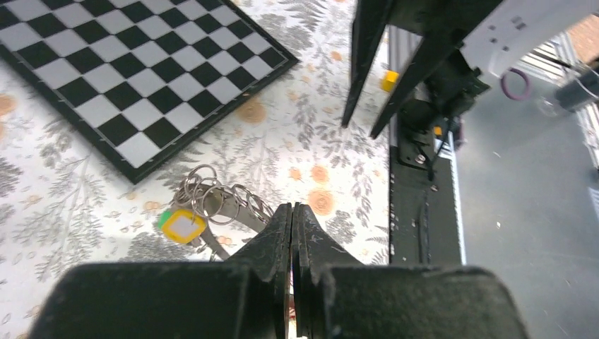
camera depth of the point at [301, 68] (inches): 20.7
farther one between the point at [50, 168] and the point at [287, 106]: point at [287, 106]
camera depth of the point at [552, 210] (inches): 22.3
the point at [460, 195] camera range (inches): 20.2
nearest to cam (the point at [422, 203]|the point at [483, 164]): point at [422, 203]
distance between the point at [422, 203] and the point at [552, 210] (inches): 11.6
